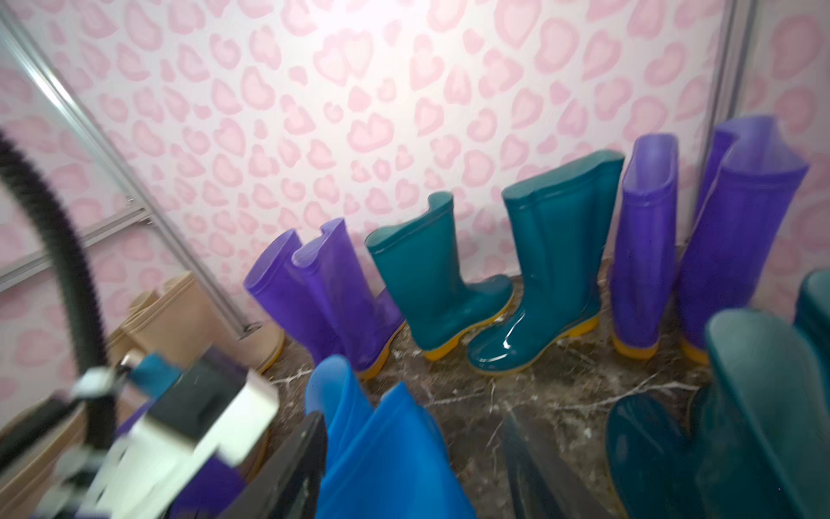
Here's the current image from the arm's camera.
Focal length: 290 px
Which object has less sideways clearance from the picture's right border, the dark teal boot near (684,482) or the purple boot near (307,282)? Return JSON. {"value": "the dark teal boot"}
Would choosing the dark teal boot near (684,482) be an error if the request was for whichever of the dark teal boot near (684,482) and the purple boot near (307,282) is further left in the image? Return JSON. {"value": "yes"}
If depth is the z coordinate along the optical axis, pointing away from the lens, is the depth of the purple boot near (307,282) lower than that of the dark teal boot near (684,482)? Return JSON. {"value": "no"}
If a gradient fades the image to black at its bottom edge, which of the paper-stuffed teal boot near (560,204) or the dark teal boot near (684,482) would be dimmed more? Return JSON. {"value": "the dark teal boot"}
